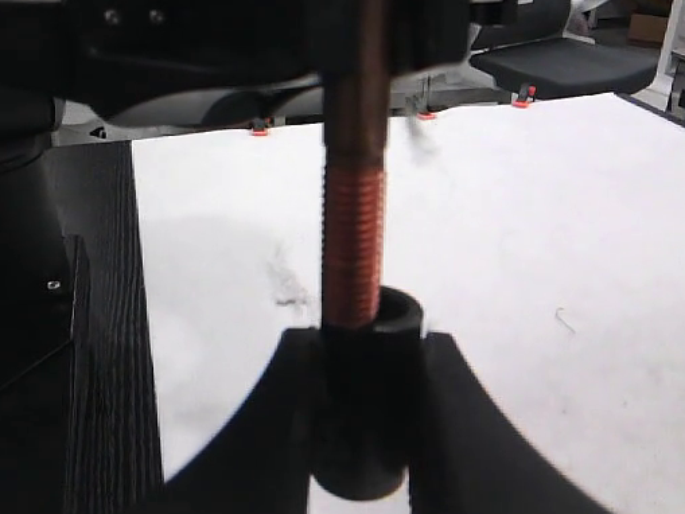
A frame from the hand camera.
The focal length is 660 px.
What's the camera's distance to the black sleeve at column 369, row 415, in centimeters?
Approximately 11 centimeters

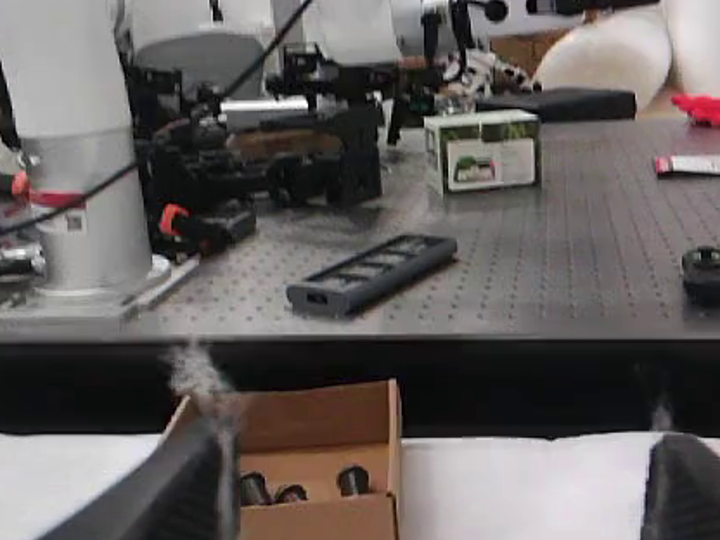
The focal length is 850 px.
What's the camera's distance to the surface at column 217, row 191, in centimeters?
Approximately 116 centimeters

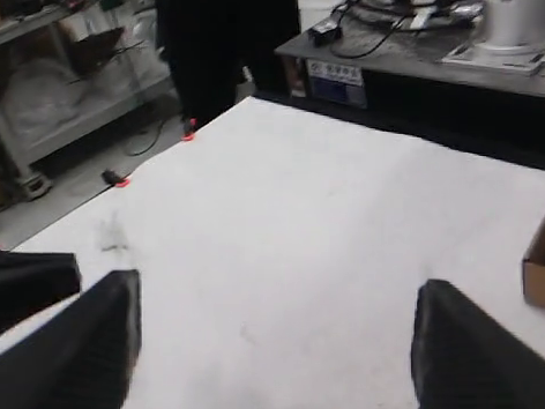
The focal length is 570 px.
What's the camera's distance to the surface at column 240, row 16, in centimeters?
Approximately 124 centimeters

